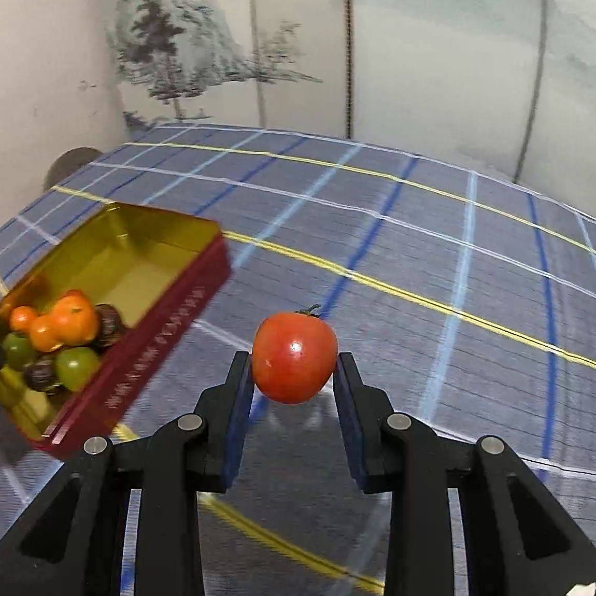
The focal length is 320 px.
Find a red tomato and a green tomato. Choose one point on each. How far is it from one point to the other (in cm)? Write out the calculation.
Red tomato: pixel (295, 348), depth ≈ 10.3 cm
Green tomato: pixel (76, 364), depth ≈ 19.3 cm
Offset in the image plane ≈ 16.7 cm
Depth offset = 19.3 − 10.3 = 9.0 cm
Distance = √(offset in the image plane² + depth offset²) = √(16.7² + 9.0²) = 19.0 cm
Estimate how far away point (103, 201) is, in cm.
44.1
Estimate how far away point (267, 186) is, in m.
0.421
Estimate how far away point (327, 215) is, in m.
0.362
